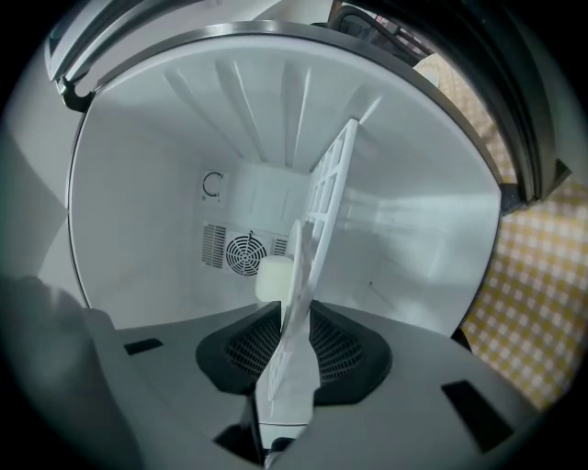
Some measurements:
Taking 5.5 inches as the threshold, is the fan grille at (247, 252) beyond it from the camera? Yep.
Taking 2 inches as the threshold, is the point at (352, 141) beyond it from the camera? Yep.
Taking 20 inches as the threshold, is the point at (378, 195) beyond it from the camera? Nope.
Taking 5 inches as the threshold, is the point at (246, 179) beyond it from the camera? Yep.
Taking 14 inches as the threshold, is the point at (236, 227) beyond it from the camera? Nope.
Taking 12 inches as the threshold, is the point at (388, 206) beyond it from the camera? Nope.
